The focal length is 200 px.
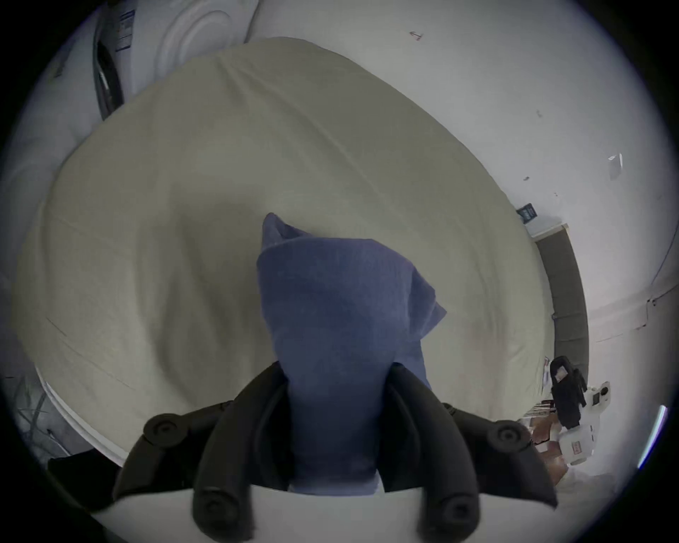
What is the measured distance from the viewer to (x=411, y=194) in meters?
0.287

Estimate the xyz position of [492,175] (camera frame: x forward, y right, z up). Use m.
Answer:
(0.840, 0.872, 0.554)

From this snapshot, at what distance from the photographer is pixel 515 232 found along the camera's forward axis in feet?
2.207

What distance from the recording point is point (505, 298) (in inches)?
15.09

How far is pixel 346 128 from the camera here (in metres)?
0.269

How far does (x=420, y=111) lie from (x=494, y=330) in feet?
2.532

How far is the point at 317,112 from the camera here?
0.252 m

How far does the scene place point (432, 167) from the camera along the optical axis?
14.67 inches

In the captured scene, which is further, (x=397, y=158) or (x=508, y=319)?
(x=508, y=319)

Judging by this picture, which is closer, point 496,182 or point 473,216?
point 473,216

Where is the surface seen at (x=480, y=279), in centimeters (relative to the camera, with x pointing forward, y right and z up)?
(33.0, 27.4, -1.4)

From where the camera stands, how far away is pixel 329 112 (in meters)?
0.265

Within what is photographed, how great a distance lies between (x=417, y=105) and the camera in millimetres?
593

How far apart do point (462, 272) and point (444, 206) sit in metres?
0.129

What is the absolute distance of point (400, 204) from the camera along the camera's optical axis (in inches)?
10.47

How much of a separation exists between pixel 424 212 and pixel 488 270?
22.3cm

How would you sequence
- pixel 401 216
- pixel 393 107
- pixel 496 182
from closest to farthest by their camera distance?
pixel 401 216 → pixel 393 107 → pixel 496 182

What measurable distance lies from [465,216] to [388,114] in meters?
0.301

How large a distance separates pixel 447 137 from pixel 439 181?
44.1cm

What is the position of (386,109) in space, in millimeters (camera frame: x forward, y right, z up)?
(385, 117, 409)

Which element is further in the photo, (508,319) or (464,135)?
(464,135)

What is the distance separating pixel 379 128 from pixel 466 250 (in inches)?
11.35

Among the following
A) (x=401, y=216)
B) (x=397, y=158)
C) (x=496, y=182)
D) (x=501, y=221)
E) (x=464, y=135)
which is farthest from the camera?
(x=496, y=182)
